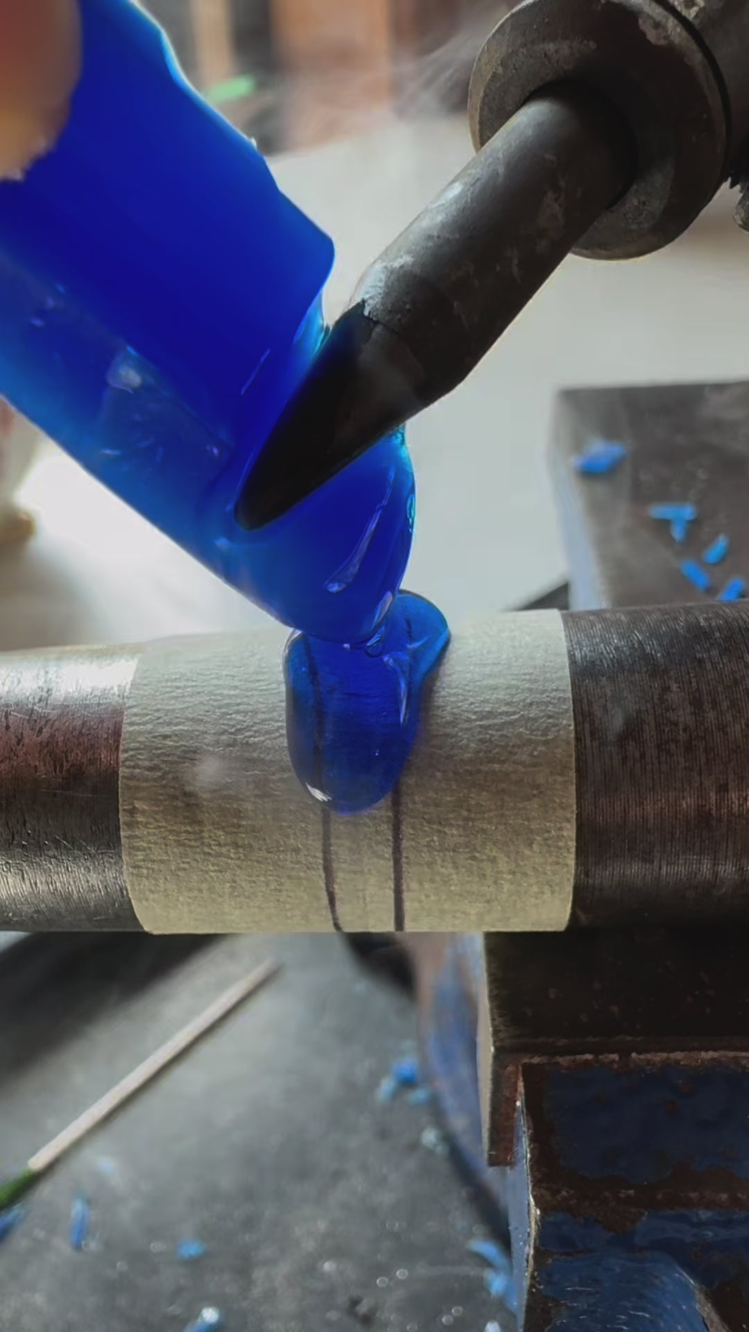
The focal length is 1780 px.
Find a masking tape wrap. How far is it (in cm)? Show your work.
Location: (356, 864)
Endpoints: (120, 807), (572, 787)
Apparent size = √((572 - 120)² + (807 - 787)²) = 452 px
Physical size ≈ 2.4 cm
Distance from the camera = focal length · physical size / apparent size = 1780 · 2.4 / 452 = 9.5 cm
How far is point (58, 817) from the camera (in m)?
0.10
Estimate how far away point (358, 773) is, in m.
0.09
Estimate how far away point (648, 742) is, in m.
0.09
